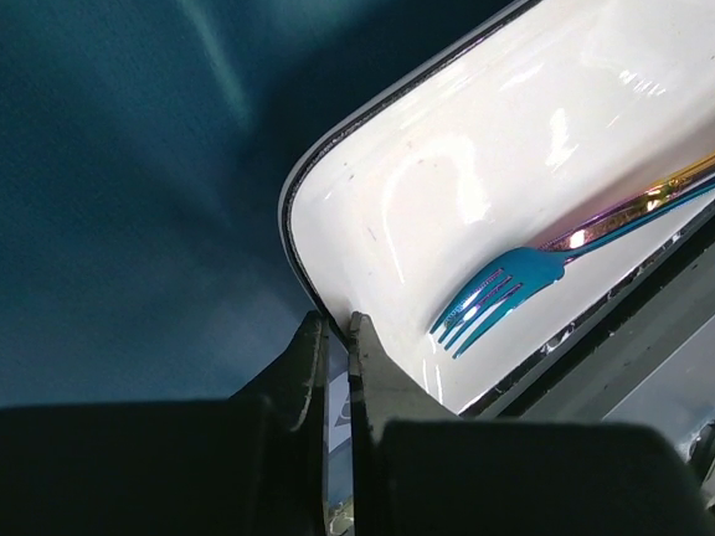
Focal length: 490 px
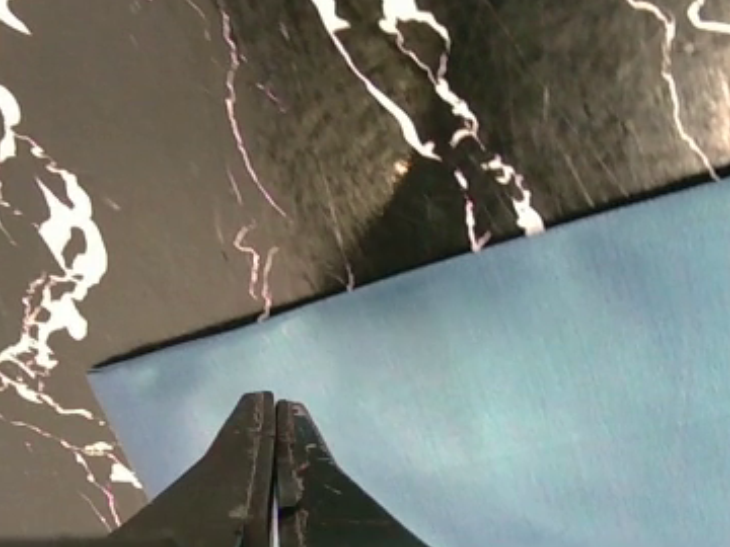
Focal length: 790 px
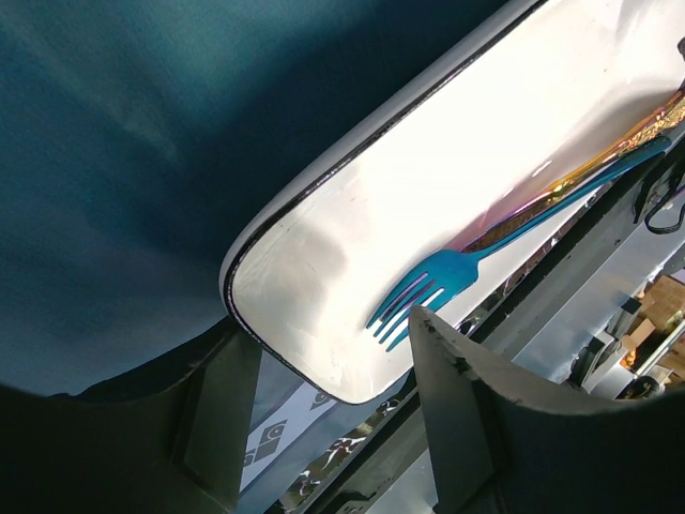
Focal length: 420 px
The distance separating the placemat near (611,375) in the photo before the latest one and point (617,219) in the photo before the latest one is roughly 3.3 cm.
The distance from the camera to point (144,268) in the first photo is 13.5 cm.
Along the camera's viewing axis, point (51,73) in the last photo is 8.4 cm out.
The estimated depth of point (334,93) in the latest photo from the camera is 12.9 cm.
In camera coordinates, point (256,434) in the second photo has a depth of 12.2 cm.
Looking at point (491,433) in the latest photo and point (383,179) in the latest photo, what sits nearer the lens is point (491,433) in the latest photo.
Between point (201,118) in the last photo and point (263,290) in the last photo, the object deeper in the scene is point (263,290) in the last photo.
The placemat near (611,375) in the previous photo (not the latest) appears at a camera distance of 16.5 cm.
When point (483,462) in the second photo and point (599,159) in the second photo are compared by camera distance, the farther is point (483,462) in the second photo.
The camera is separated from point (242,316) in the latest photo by 12.3 cm.
